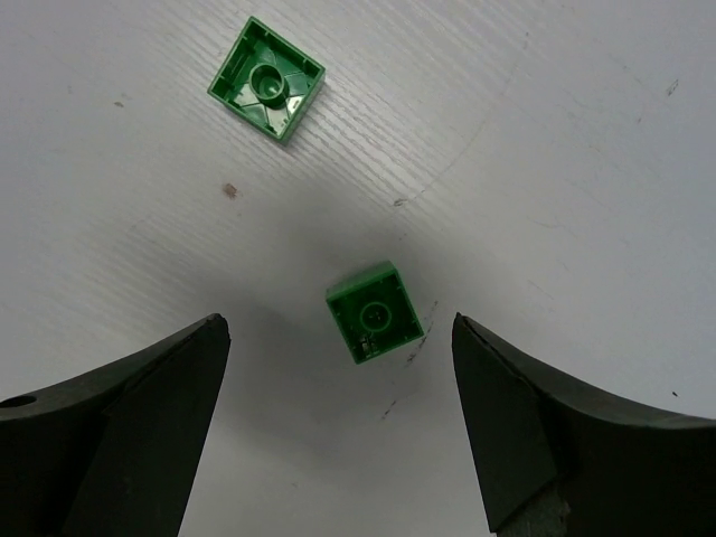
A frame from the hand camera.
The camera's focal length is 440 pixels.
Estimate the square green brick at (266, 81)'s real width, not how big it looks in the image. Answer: 3.3 cm
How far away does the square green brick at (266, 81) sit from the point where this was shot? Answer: 17.2 cm
